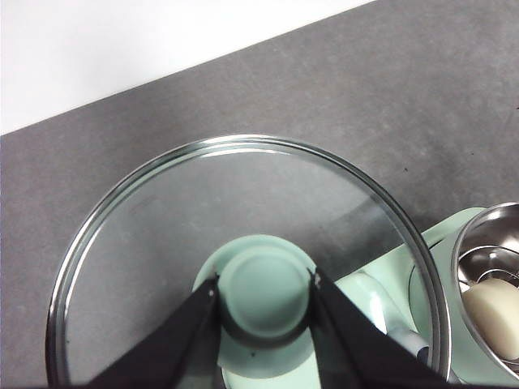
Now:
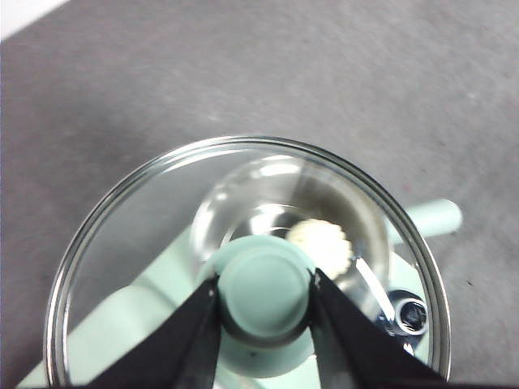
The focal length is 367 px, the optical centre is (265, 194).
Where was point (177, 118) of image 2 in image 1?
[391, 145]
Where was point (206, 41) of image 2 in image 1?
[428, 86]
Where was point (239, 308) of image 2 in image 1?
moved
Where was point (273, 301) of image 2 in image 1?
moved
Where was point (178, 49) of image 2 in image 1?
[402, 87]
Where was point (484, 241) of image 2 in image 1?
out of view
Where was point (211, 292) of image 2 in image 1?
on the gripper
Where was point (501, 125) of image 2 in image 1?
out of view
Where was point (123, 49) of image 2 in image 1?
[355, 75]
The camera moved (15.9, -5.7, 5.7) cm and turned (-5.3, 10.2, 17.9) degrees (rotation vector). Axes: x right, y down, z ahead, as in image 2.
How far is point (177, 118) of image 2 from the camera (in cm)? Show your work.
In image 1: (391, 145)
Lens distortion: small
Without the rotation = (391, 145) rotated by (5.3, -10.2, -17.9) degrees = (299, 87)
Parallax in x = 299 - 177 = 122 px
Pixels from centre = 299 - 265 = 34 px
Depth = (focal length * move right - pixels from centre * move ahead) / parallax = (367 * 15.9 - 34 * 5.7) / 122 = (5835.3 - 193.8) / 122 = 5641.5 / 122 = 46.2 cm
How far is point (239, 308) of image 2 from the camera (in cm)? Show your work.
In image 1: it moved, so can't triangulate
Depth ≈ 10.3 cm
